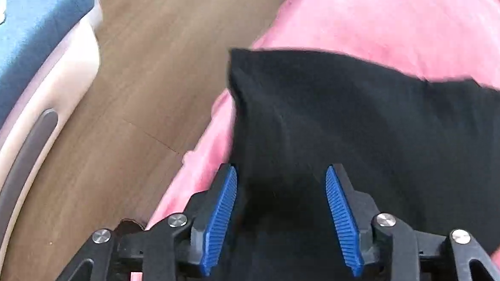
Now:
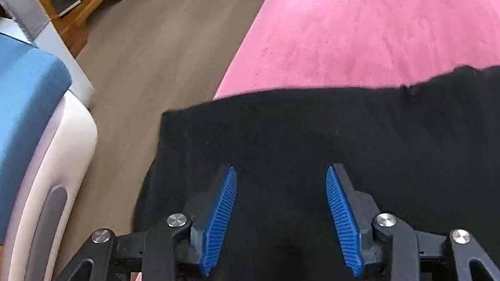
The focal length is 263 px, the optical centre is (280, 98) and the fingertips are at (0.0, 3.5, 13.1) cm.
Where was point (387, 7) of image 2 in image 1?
[415, 15]
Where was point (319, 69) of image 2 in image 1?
[365, 49]
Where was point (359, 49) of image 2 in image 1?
[392, 43]
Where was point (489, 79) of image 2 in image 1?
[485, 96]
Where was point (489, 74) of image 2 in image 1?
[485, 92]
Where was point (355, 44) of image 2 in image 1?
[390, 38]
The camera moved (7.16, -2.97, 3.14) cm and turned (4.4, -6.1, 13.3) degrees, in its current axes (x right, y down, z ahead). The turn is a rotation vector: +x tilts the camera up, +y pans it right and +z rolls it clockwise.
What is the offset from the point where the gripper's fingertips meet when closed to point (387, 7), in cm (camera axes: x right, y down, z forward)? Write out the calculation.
Same point in image 1: (415, 15)
Lens distortion: too large to triangulate
Estimated depth ≈ 29.2 cm
Right of the camera ≈ 13.2 cm
Down from the camera ≈ -11.2 cm
Offset = (right, down, depth) - fingertips = (13.2, -11.2, 29.2) - (0.0, 3.5, 13.1) = (13.2, -14.7, 16.1) cm
If I closed now, would that point be between the fingertips? no
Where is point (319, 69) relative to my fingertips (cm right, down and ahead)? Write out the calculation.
Same point in image 1: (365, 49)
Lens distortion: small
With the camera's turn undone = (365, 49) rotated by (-4.4, 6.1, -13.3) degrees = (384, 46)
Parallax in x = 384 - 319 = 65 px
Pixels from centre = 384 - 280 = 104 px
Depth = (focal length * move right - pixels from centre * move ahead) / parallax = (263 * 7.16 - 104 * 3.14) / 65 = (1883.08 - 326.56) / 65 = 1556.52 / 65 = 23.9 cm
Right of the camera = (x - centre x) * depth / focal length = (319 - 280) * 23.9 / 263 = 3.5 cm
Down from the camera = (y - centre y) * depth / focal length = (69 - 98) * 23.9 / 263 = -2.6 cm
Offset = (right, down, depth) - fingertips = (3.5, -2.6, 23.9) - (0.0, 3.5, 13.1) = (3.5, -6.1, 10.8) cm
If I closed now, would that point be between the fingertips? no
